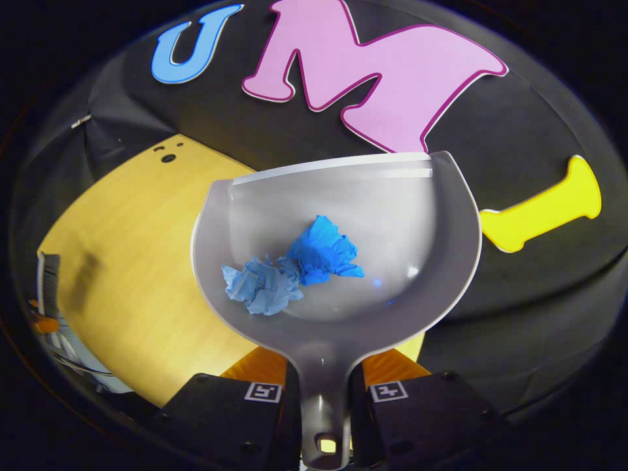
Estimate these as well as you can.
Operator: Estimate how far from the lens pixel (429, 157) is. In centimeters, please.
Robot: approx. 13.9 centimeters
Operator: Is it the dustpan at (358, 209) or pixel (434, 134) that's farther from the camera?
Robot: pixel (434, 134)
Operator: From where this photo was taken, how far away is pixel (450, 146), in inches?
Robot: approx. 9.6 inches
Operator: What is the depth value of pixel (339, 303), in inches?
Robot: approx. 5.5 inches
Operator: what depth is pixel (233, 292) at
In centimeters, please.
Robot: approx. 13.8 centimeters
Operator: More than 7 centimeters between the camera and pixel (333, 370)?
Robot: yes
